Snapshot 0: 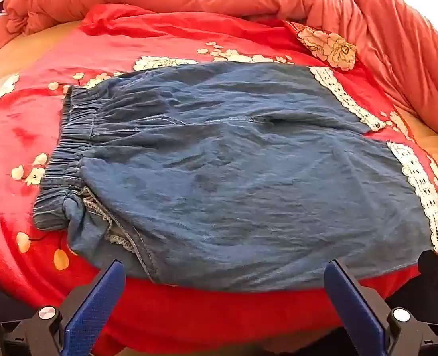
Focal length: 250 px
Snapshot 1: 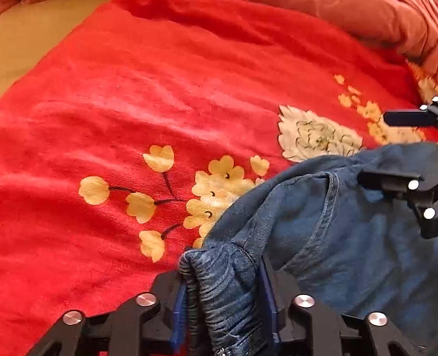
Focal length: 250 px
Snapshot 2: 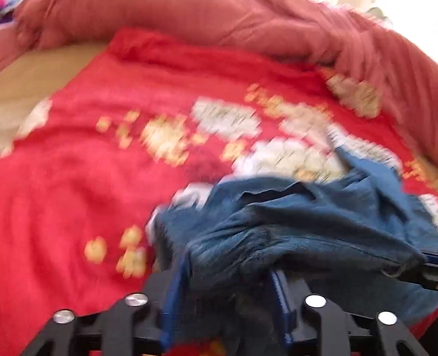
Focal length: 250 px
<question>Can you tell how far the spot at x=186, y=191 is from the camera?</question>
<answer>about 25.0 centimeters</answer>
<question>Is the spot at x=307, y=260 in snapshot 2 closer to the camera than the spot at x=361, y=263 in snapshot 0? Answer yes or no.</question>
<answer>yes</answer>
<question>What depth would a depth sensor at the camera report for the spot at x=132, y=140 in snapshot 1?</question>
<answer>about 14.5 centimeters</answer>
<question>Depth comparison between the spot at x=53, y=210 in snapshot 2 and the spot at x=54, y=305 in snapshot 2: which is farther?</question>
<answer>the spot at x=53, y=210 in snapshot 2</answer>
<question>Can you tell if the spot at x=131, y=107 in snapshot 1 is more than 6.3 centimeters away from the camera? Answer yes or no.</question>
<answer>yes</answer>
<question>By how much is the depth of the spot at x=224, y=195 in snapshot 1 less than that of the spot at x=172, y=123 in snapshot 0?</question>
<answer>10.9 centimeters</answer>
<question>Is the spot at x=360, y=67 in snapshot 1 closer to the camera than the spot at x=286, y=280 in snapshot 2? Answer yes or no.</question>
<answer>no</answer>
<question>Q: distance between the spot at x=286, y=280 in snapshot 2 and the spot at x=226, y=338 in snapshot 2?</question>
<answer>about 8.0 centimeters</answer>
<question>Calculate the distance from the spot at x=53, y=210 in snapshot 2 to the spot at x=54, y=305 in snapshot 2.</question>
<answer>about 8.9 centimeters</answer>
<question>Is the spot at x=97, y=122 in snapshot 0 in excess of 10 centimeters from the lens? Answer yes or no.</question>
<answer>yes</answer>
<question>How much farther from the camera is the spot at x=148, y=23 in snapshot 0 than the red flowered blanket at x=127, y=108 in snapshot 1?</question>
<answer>33.5 centimeters</answer>
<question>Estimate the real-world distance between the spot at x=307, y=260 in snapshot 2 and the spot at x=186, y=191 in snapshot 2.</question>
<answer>about 16.2 centimeters</answer>
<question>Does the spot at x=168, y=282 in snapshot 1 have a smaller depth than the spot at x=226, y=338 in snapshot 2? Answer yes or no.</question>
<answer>yes</answer>
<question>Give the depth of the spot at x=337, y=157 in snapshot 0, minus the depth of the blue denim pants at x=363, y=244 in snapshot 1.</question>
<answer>13.6 centimeters</answer>
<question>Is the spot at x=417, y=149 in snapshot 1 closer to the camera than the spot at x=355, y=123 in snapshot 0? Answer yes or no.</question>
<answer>yes</answer>
